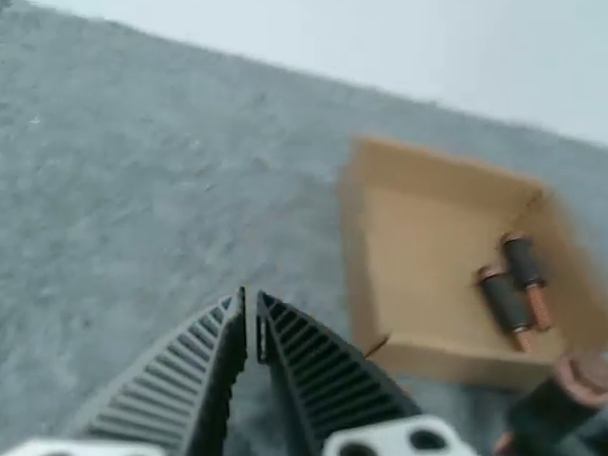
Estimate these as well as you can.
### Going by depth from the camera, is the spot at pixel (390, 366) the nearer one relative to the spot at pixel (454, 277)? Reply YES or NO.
YES.

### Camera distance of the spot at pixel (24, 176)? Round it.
About 26 cm.

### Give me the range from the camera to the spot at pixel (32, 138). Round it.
About 29 cm.

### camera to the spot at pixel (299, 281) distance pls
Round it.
About 27 cm.

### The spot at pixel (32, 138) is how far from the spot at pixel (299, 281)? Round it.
About 19 cm.

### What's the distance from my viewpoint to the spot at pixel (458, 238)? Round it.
About 33 cm.

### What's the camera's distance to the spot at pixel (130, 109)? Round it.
About 33 cm.

